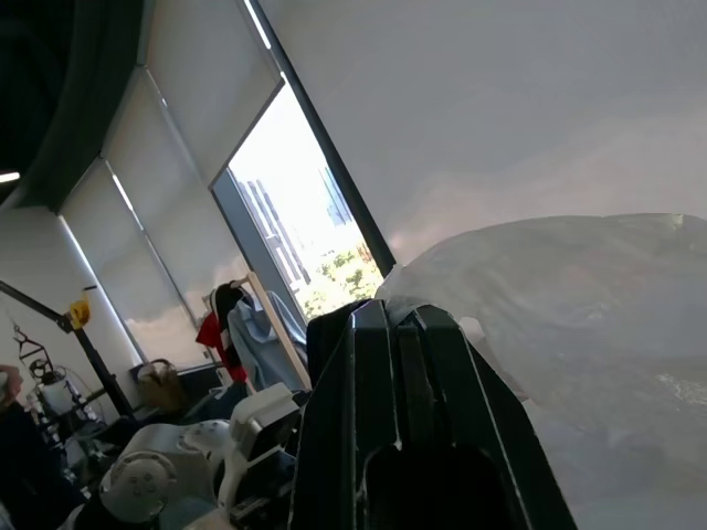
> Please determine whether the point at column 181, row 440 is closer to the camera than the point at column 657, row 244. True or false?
False
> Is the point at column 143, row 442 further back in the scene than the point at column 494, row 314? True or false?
True
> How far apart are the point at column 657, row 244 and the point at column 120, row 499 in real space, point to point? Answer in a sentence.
The point at column 657, row 244 and the point at column 120, row 499 are 37.2 centimetres apart.
